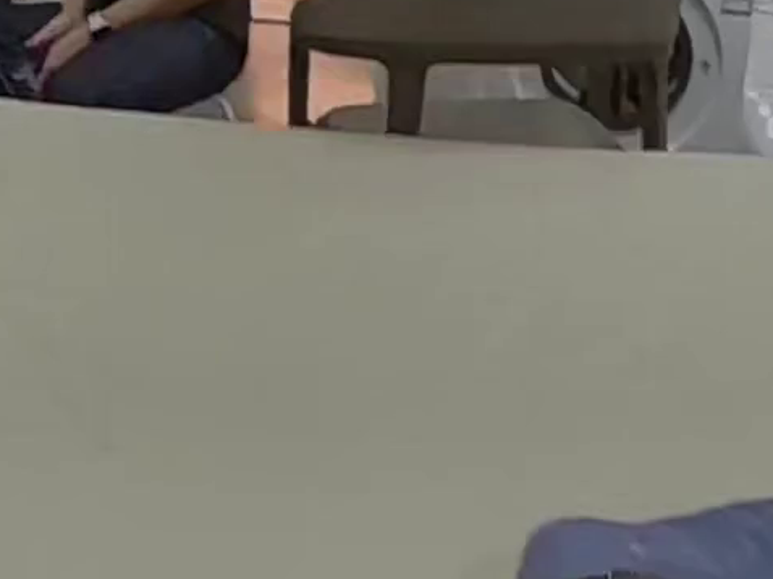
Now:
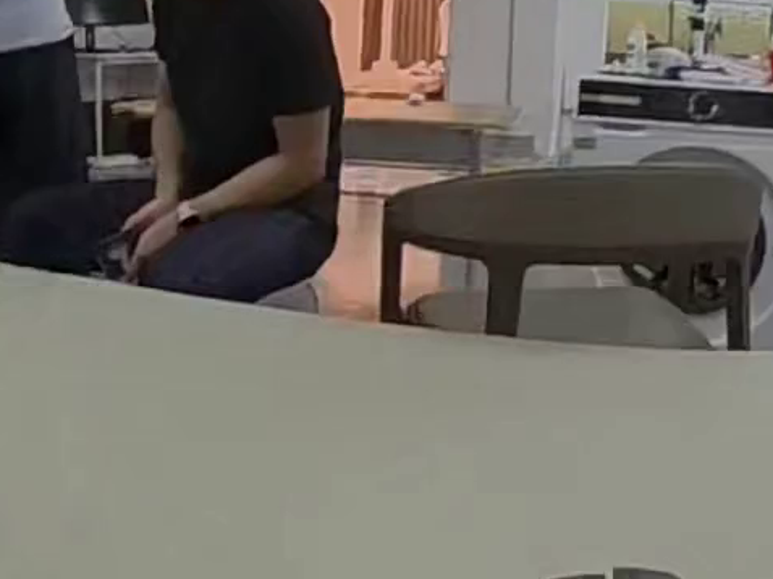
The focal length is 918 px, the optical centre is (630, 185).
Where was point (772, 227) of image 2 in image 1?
[697, 38]
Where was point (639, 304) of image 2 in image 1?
[559, 118]
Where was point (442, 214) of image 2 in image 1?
[351, 15]
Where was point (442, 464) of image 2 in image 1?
[313, 257]
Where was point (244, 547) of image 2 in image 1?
[91, 344]
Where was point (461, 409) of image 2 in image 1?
[343, 204]
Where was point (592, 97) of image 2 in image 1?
out of view
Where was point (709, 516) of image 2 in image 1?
[593, 309]
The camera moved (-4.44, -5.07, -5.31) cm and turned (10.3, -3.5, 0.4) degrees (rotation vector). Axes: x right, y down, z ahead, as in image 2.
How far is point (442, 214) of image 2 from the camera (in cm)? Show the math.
Same point in image 1: (351, 15)
Lens distortion: too large to triangulate
Depth by eye ≈ 128.8 cm
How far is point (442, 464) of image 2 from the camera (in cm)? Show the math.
Same point in image 1: (313, 257)
Lens distortion: too large to triangulate
Depth by eye ≈ 70.0 cm
